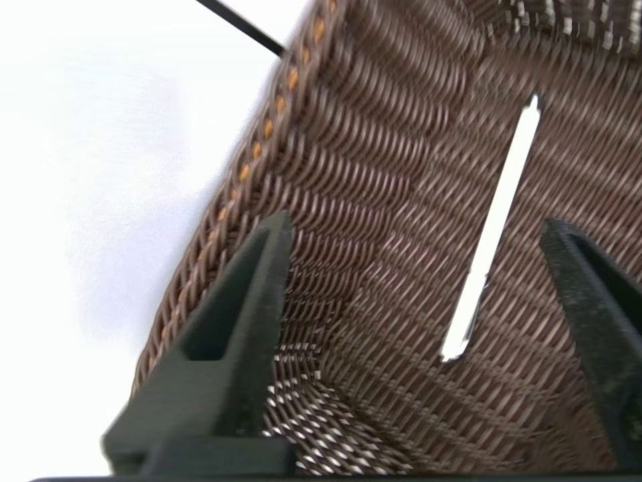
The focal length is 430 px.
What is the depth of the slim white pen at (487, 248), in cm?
22.6
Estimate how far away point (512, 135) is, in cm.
22.7
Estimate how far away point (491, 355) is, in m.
0.223
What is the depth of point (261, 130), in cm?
17.5
